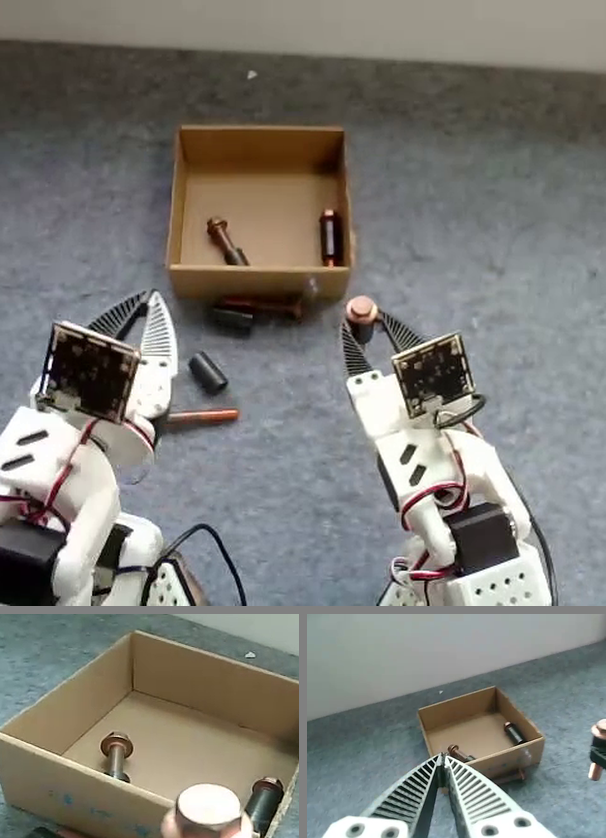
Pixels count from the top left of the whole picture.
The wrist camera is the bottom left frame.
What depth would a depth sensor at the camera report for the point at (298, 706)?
32.8cm
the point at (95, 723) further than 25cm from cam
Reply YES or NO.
YES
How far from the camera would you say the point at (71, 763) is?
24.7cm
